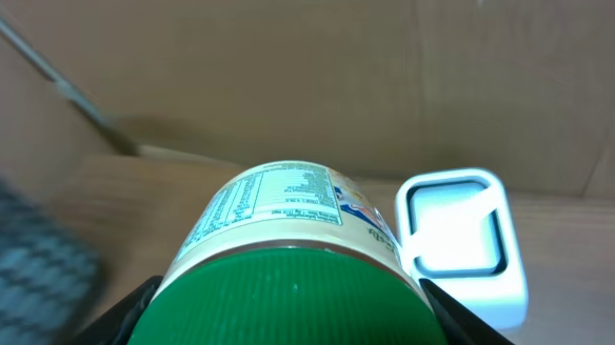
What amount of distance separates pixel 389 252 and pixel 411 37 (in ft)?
0.83

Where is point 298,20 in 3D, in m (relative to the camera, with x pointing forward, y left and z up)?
(0.315, 0.008, 0.141)

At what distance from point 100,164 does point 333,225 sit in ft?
2.56

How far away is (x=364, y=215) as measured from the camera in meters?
0.09

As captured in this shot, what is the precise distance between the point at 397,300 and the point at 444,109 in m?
0.30

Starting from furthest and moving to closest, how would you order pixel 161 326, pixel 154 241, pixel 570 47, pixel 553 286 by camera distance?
pixel 154 241 → pixel 553 286 → pixel 570 47 → pixel 161 326

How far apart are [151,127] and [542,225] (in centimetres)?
60.3

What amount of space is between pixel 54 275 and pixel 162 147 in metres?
0.32

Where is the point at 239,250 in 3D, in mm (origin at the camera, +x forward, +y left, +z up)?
(69, 14, -16)

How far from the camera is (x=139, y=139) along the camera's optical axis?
0.68 m

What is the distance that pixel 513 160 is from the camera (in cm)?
34.5

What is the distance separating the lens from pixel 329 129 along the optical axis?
422 mm

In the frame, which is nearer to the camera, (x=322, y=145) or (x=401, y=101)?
(x=401, y=101)

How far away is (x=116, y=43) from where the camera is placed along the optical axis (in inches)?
17.90

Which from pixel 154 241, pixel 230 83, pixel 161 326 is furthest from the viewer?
pixel 154 241

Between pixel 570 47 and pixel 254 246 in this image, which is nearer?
pixel 254 246

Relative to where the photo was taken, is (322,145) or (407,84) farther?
(322,145)

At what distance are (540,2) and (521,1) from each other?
11 mm

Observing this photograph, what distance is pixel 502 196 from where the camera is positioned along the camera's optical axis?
0.29 m

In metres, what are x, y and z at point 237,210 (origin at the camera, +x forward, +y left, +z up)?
(0.085, 0.018, -0.010)

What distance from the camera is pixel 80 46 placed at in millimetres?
498

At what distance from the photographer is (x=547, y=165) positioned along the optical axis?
334 millimetres

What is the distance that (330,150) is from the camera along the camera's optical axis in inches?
17.83
